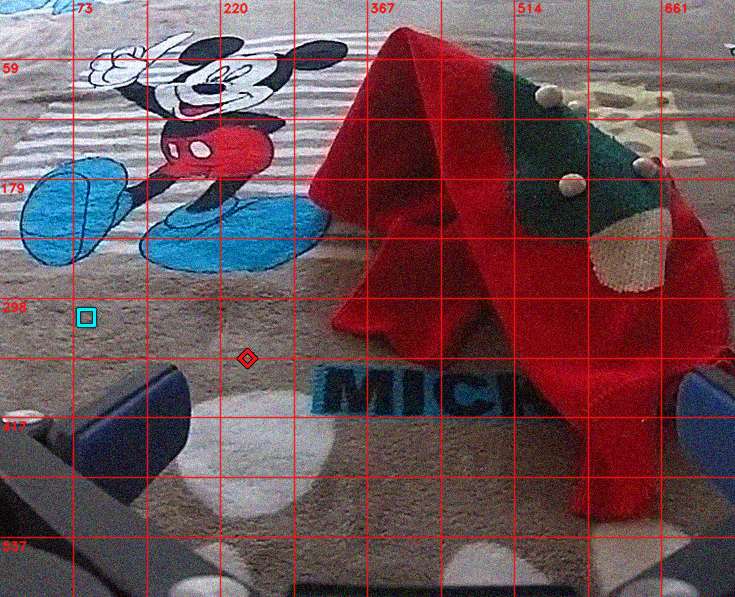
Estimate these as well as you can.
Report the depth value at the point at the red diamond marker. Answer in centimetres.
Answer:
It's roughly 37.5 cm from the lens.
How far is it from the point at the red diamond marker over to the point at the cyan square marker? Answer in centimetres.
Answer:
About 9.9 cm apart.
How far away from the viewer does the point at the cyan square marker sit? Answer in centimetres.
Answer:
About 39.9 cm.
